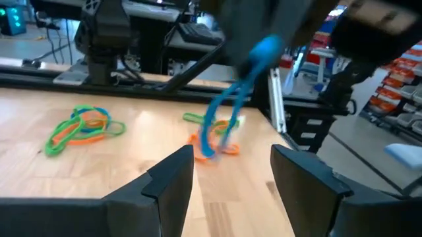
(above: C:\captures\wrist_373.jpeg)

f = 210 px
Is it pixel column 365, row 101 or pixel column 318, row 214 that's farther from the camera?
pixel column 365, row 101
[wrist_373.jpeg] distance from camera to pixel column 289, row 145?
398 millimetres
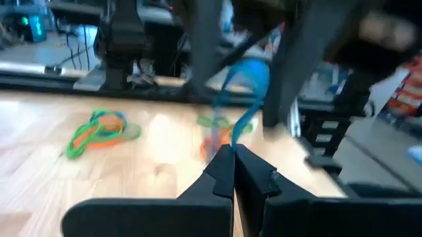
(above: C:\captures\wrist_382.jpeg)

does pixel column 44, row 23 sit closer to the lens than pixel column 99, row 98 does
nope
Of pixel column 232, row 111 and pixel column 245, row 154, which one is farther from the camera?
pixel column 232, row 111
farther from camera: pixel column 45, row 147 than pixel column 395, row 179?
nope
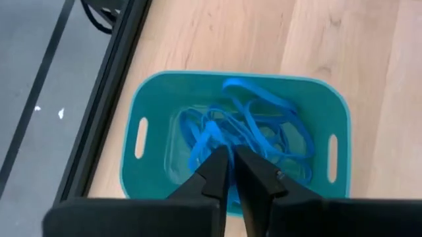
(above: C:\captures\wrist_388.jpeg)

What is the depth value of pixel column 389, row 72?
192 millimetres
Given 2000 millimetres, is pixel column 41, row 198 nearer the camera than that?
yep
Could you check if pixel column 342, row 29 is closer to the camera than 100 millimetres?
nope
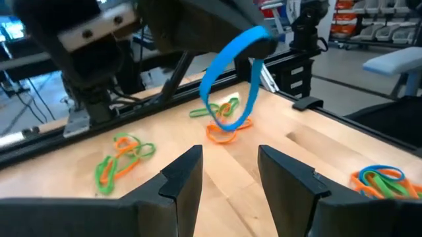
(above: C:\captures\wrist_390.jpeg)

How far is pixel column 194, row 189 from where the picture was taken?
81 millimetres
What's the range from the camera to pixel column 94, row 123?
461 millimetres
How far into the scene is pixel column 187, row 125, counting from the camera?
427 millimetres
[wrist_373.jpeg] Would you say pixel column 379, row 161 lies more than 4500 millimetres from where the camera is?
nope
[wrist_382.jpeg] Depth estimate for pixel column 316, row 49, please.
81 millimetres
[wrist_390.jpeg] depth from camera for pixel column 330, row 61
2833 millimetres
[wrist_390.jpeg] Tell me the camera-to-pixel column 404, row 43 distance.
2461 millimetres
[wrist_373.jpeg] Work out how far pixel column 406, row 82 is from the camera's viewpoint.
2761 millimetres
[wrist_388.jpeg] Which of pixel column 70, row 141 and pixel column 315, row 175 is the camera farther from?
pixel column 70, row 141
